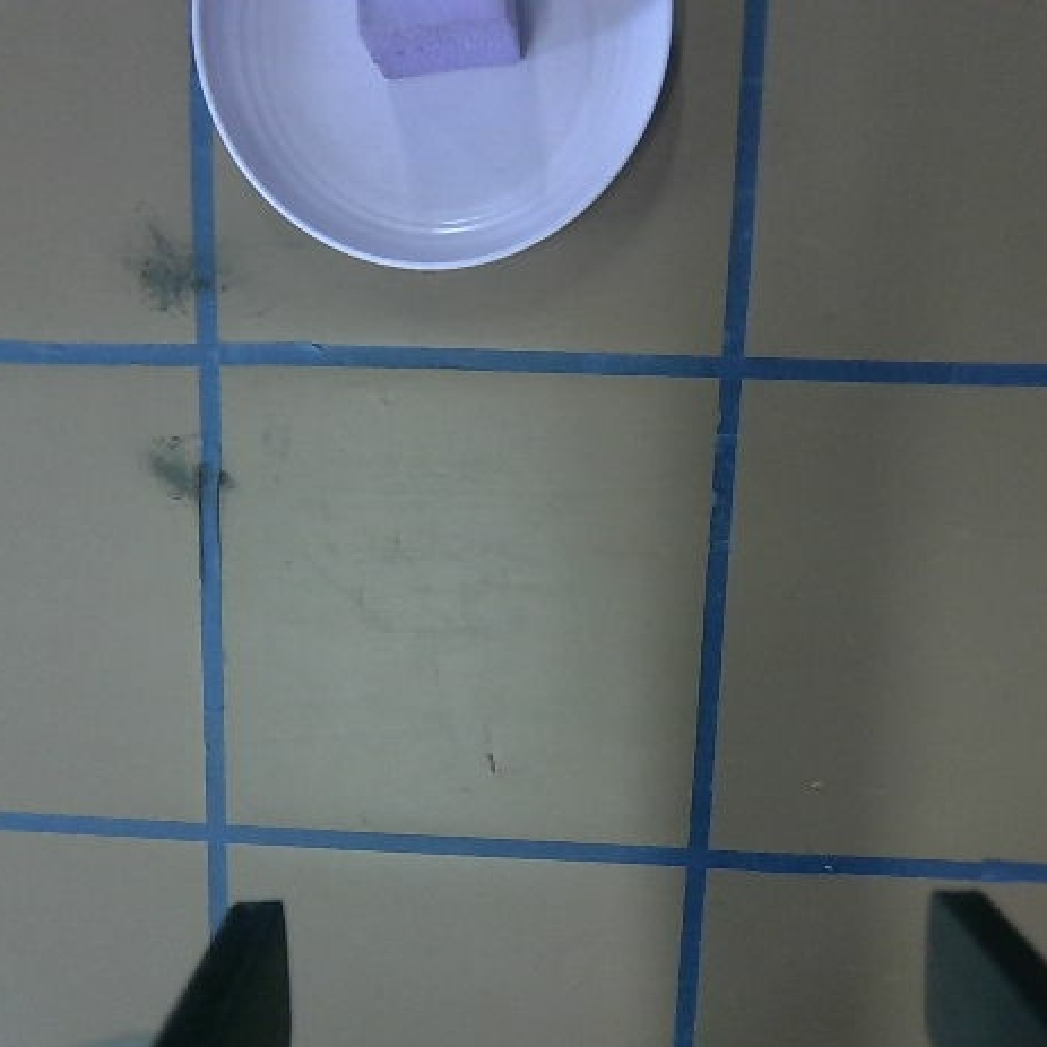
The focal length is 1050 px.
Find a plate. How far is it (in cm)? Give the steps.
Position in the image: (448, 168)
Endpoints: (220, 134), (641, 134)
Size in pixels = 641 − 220 = 421 px
Actual size ≈ 17.7 cm
Distance = focal length × actual size ÷ size in pixels = 1050 × 17.7 ÷ 421 = 44.1 cm
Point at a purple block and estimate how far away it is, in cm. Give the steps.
Position in the image: (412, 35)
Endpoints: (362, 39), (518, 39)
Size in pixels = 518 − 362 = 156 px
Actual size ≈ 6.2 cm
Distance = focal length × actual size ÷ size in pixels = 1050 × 6.2 ÷ 156 = 41.7 cm
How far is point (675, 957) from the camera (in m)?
0.527
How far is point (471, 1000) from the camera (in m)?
0.538
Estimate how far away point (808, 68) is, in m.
0.449
